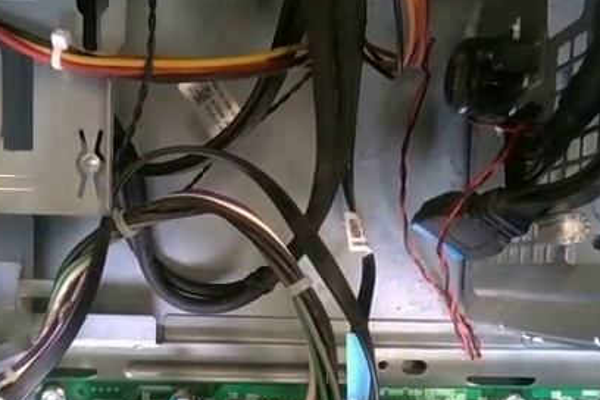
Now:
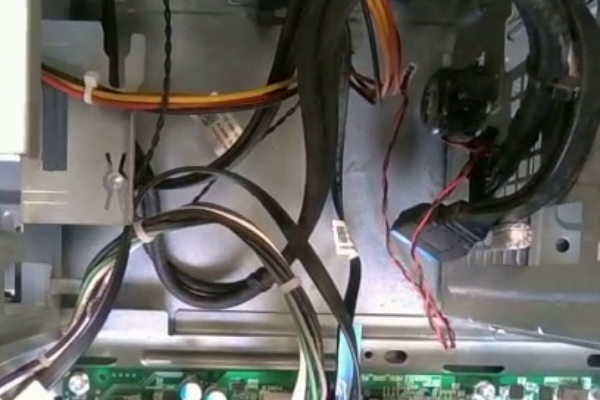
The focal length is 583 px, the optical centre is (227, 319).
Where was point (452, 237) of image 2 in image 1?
[486, 231]
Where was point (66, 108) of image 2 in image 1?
[32, 76]
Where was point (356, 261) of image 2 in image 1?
[370, 258]
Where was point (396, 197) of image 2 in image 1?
[414, 188]
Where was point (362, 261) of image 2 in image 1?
[376, 258]
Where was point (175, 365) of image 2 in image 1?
[164, 377]
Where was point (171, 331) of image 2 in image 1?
[159, 339]
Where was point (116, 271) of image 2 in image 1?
[92, 269]
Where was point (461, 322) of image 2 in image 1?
[487, 329]
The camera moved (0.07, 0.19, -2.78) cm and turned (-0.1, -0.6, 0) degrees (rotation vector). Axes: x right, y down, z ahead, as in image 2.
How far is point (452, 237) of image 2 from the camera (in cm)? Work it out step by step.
Match in image 1: (486, 231)
Lens distortion: small
With the camera's turn undone = (486, 231) rotated by (0.1, 0.6, 0) degrees = (493, 230)
Parallax in x = 493 - 452 = 41 px
Pixels from centre = 493 - 227 = 266 px
Depth = (focal length × move right - pixels from centre × move ahead) / parallax = (583 × 0.07 - 266 × (-2.78)) / 41 = (40.81 - (-739.48)) / 41 = 780.29 / 41 = 19.0 cm
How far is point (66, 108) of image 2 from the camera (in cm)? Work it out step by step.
Match in image 1: (32, 76)
Lens distortion: small
With the camera's turn undone = (32, 76) rotated by (0.1, 0.6, 0) degrees = (39, 76)
Parallax in y = 76 - 108 = -32 px
Pixels from centre = 76 - 319 = -243 px
Depth = (focal length × move down - pixels from centre × move ahead) / parallax = (583 × 0.19 - (-243) × (-2.78)) / (-32) = (110.77 - 675.54) / (-32) = -564.77 / (-32) = 17.6 cm
